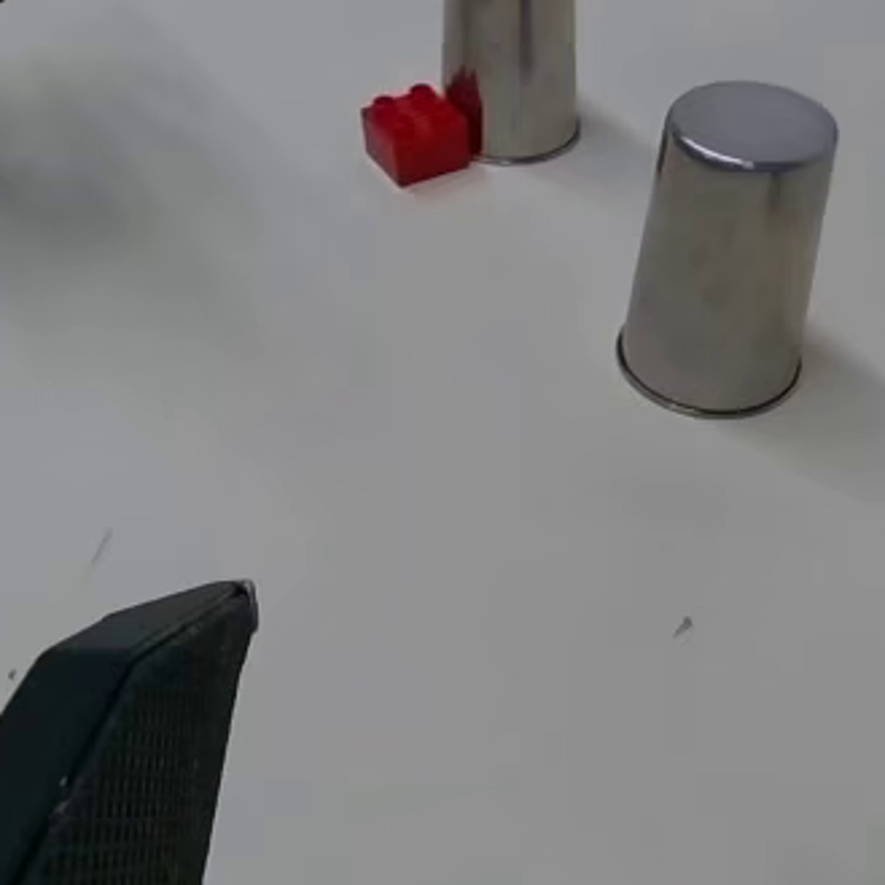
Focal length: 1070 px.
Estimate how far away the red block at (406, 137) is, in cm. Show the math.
Real span ≈ 3.9 cm
Endpoints: (367, 150), (464, 119)
Apparent span = √((464 - 367)² + (150 - 119)²) = 102 px
Distance from the camera = focal length · real span / apparent span = 1070 · 3.9 / 102 = 40.9 cm
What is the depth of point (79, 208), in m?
0.382
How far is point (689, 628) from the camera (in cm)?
26.2
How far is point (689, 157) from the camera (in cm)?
26.7
